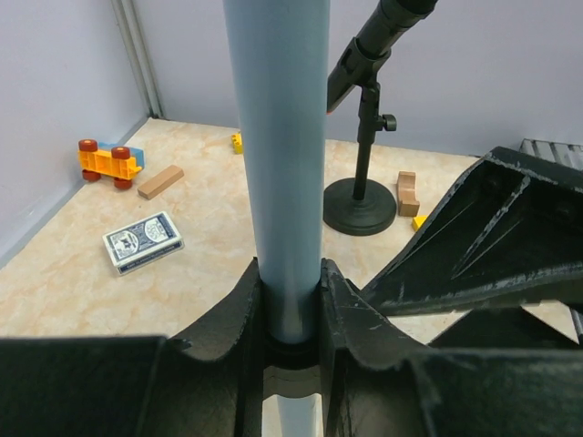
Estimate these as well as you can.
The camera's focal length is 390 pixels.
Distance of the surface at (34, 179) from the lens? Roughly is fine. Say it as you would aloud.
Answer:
fifty-seven centimetres
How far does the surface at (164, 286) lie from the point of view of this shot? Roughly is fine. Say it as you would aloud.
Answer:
forty-nine centimetres
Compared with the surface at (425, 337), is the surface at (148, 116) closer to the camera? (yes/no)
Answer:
no
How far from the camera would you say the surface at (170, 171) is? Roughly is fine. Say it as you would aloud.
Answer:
sixty-five centimetres
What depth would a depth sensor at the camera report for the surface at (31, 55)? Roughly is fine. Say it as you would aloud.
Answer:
fifty-five centimetres
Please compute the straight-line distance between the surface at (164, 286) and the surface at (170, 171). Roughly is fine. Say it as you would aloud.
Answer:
twenty-three centimetres
